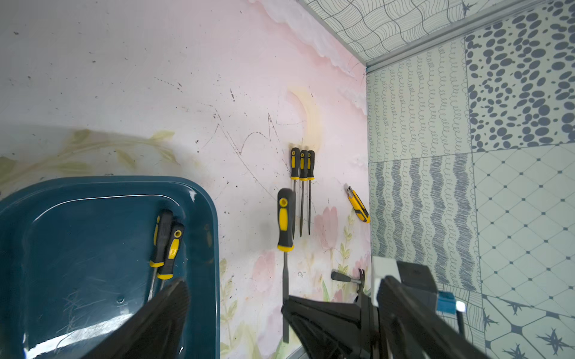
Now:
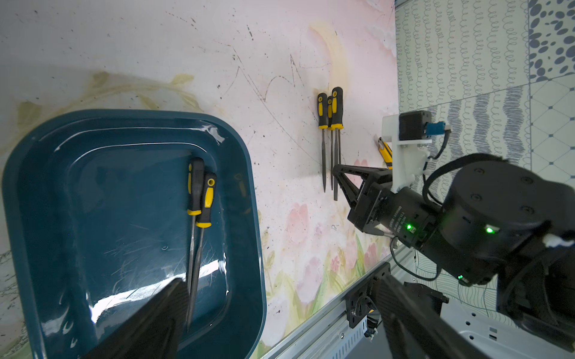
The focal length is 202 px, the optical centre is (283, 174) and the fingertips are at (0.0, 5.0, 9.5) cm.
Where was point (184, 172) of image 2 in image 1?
[151, 223]
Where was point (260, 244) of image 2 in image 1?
[219, 295]
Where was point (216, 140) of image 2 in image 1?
[187, 193]
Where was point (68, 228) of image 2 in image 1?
[19, 283]
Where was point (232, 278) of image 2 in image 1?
[188, 333]
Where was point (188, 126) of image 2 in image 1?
[160, 183]
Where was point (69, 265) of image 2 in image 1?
[12, 323]
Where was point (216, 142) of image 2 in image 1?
[187, 195]
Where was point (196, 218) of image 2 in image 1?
[158, 269]
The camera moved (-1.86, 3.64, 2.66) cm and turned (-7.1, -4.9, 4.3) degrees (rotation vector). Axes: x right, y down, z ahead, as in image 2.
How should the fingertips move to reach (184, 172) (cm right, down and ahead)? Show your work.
Match in image 1: (151, 223)
Lens distortion: small, but non-square pixels can throw off triangulation
Depth by eye: about 23.5 cm
Right of the camera = (x - centre x) * depth / focal length = (184 - 283) * 23.5 / 202 = -11.5 cm
Down from the camera = (y - centre y) * depth / focal length = (172 - 174) * 23.5 / 202 = -0.2 cm
From the fingertips = (right, down, depth) - fingertips = (-11.5, -0.2, 23.5) - (0.0, 5.0, 9.5) = (-11.5, -5.2, 14.0) cm
Would closing now pinch that exact spot? no
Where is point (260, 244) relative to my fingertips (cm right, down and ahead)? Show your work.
Match in image 1: (219, 295)
Lens distortion: small, but non-square pixels can throw off triangulation
Depth by eye: about 22.5 cm
Right of the camera: about -2.6 cm
Down from the camera: about 7.3 cm
From the fingertips = (right, down, depth) - fingertips = (-2.6, 7.3, 22.5) - (0.0, 5.0, 9.5) = (-2.6, 2.3, 13.0) cm
Would closing now pinch that exact spot? no
